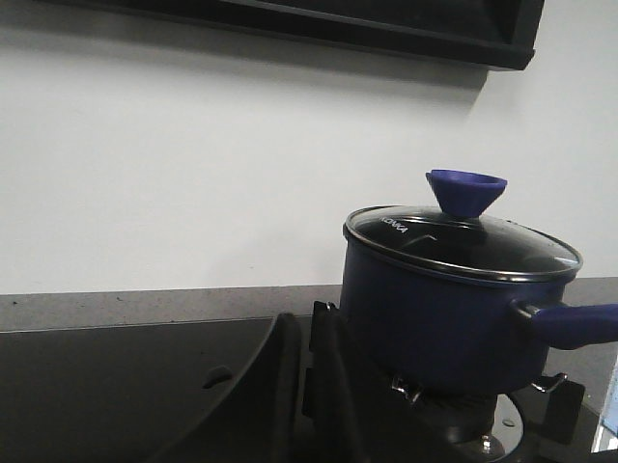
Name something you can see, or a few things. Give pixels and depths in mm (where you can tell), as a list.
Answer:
- glass lid (463,236)
- pot (435,309): 300 mm
- blue knob (465,191): 342 mm

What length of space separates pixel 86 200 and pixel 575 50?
67.3 cm

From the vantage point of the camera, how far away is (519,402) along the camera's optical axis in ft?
1.304

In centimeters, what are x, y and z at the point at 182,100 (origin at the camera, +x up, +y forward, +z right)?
(12.4, 53.0, -14.0)

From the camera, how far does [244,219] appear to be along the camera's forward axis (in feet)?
1.929

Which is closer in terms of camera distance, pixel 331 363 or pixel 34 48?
pixel 331 363

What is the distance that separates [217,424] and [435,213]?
13.35 inches

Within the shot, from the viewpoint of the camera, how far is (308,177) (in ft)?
1.970

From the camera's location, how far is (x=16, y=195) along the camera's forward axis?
0.503 meters

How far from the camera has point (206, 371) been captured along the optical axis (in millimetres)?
424

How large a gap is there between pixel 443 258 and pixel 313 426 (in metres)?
0.217

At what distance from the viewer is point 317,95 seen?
1.898 feet

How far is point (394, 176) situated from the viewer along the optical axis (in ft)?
2.086

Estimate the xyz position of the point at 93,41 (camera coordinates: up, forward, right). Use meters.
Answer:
(0.173, 0.487, -0.219)

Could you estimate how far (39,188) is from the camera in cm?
50.8

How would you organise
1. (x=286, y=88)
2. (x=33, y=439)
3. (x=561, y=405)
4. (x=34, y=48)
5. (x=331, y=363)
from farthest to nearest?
(x=286, y=88)
(x=34, y=48)
(x=561, y=405)
(x=33, y=439)
(x=331, y=363)

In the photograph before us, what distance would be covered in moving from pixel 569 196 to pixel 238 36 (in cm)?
54.4

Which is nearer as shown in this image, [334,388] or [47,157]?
[334,388]
